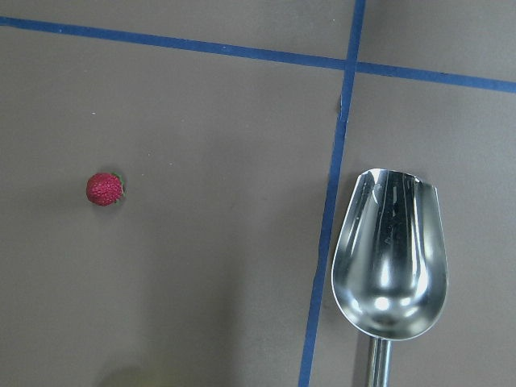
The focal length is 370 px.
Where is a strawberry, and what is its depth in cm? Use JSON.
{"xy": [106, 188], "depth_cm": 33.9}
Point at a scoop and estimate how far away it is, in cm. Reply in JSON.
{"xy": [392, 266], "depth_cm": 32.6}
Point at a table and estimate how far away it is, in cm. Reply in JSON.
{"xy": [201, 282], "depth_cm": 35.8}
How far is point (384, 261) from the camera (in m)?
0.33
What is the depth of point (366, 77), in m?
0.35
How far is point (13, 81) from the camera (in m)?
0.37
